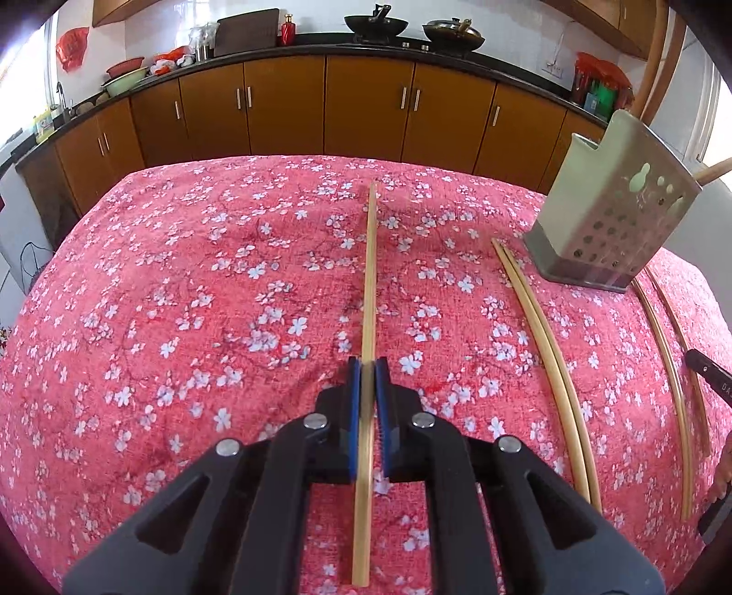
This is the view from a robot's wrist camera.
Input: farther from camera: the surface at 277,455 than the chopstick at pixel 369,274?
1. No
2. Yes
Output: 1. No
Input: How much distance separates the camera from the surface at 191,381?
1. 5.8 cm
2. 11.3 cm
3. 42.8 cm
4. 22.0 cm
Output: 2. 11.3 cm
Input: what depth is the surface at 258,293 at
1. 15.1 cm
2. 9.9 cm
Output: 1. 15.1 cm
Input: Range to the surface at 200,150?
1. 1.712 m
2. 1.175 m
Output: 2. 1.175 m
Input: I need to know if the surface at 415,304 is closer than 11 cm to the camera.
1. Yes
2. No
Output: 2. No
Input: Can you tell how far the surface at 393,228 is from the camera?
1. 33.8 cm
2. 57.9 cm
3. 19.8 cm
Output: 3. 19.8 cm
